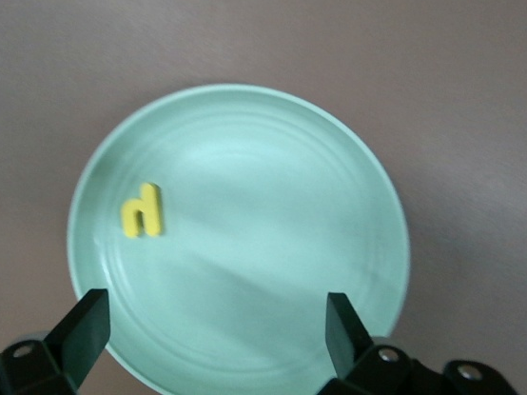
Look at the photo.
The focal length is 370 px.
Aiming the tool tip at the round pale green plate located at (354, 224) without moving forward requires 7.8cm right and 2.5cm up.
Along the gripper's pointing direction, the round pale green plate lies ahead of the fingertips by 6.2cm.
